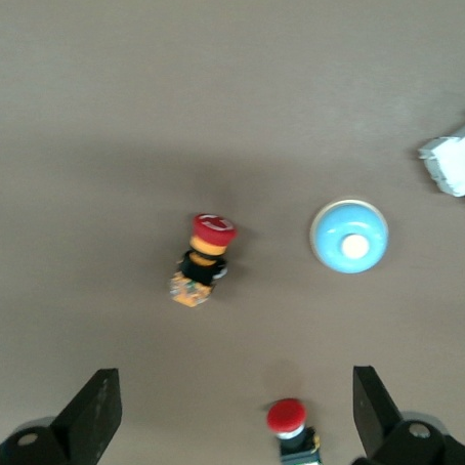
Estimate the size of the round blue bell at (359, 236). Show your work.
Real span ≈ 6.2 cm
Edges: (310, 236), (387, 236)
Apparent span = 387 - 310 = 77 px
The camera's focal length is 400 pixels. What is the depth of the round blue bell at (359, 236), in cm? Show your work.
Distance from the camera = focal length × real span / apparent span = 400 × 6.2 / 77 = 32.2 cm
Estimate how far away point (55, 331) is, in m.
0.393
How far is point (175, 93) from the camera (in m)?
0.333
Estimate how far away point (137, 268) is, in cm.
37.2
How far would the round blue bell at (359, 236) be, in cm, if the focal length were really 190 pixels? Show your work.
Distance from the camera = focal length × real span / apparent span = 190 × 6.2 / 77 = 15.3 cm
